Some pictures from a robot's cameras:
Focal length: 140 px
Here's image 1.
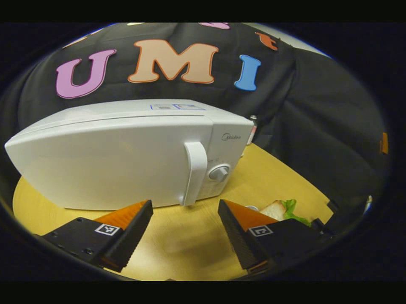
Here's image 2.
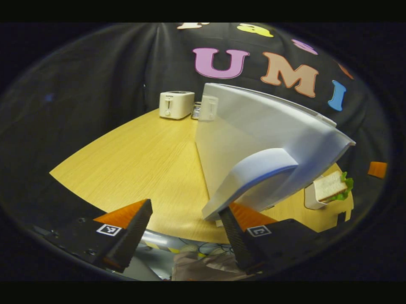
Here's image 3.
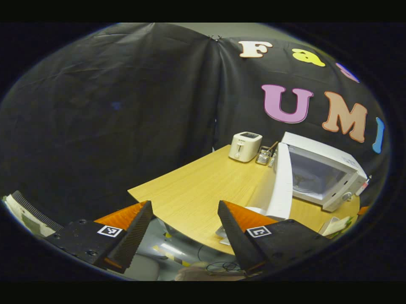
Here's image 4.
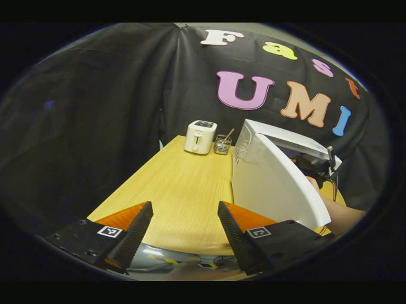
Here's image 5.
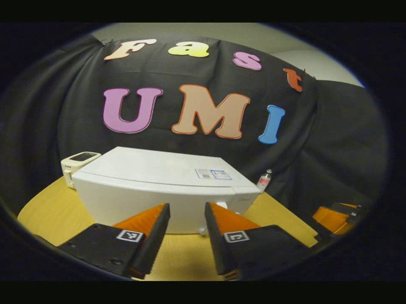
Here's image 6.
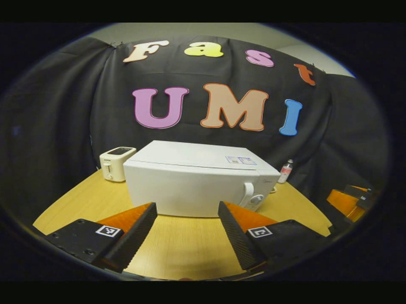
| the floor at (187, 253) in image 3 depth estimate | 58 centimeters. |
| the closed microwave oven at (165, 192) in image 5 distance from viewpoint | 22 centimeters. |
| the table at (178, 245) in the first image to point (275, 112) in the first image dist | 95 centimeters. |
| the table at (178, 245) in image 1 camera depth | 20 centimeters. |
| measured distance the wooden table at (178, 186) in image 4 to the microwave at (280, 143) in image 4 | 35 centimeters. |
